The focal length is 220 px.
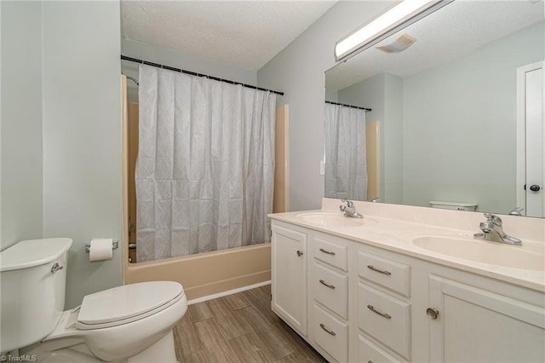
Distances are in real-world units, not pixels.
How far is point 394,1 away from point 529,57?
81 cm

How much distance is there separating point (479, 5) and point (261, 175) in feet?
6.38

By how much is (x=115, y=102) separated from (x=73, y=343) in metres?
1.34

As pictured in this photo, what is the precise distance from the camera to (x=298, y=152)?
2.28 m

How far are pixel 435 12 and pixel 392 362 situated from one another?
1737mm

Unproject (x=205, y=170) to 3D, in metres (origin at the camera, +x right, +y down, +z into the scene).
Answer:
(-0.66, -0.10, 2.17)

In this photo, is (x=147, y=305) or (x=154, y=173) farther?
(x=154, y=173)

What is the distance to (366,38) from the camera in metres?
1.55

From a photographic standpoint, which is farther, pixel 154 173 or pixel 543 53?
pixel 154 173

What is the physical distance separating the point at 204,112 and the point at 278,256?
1500 mm

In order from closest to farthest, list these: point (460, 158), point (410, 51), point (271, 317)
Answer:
point (460, 158)
point (410, 51)
point (271, 317)

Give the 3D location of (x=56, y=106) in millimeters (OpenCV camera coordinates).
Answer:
(-1296, -452, 1328)

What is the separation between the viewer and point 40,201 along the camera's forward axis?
127 centimetres

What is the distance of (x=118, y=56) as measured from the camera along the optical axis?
1.46m

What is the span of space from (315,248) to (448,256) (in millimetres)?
643

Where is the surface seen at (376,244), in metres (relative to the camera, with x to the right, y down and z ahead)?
(0.44, 0.27, 0.94)

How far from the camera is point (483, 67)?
1078 mm

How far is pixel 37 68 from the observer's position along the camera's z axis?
125 cm

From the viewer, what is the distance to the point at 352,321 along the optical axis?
106 centimetres

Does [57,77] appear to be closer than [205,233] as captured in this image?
Yes

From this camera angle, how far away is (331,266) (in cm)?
117

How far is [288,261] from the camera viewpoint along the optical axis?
1.49 m

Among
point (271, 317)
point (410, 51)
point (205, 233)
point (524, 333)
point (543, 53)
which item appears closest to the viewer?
point (524, 333)
